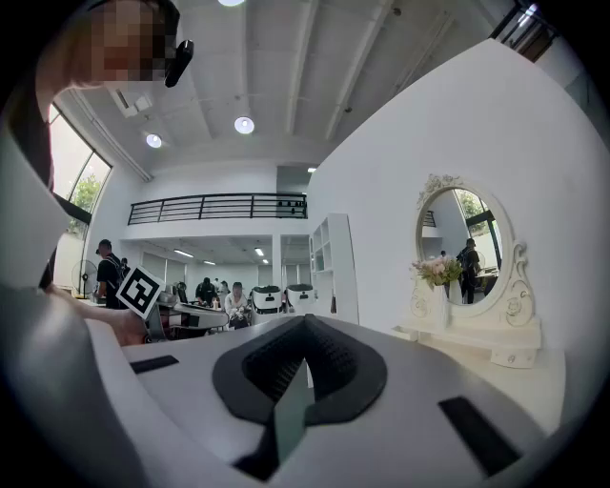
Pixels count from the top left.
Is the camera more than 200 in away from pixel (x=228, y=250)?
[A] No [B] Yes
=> [A]
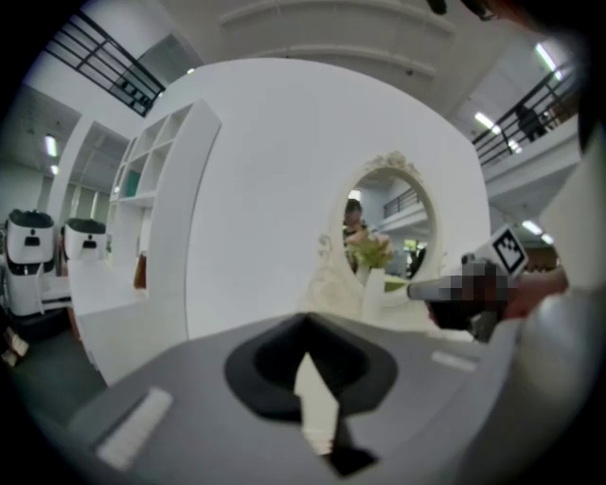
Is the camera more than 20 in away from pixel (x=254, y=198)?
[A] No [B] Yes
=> [B]
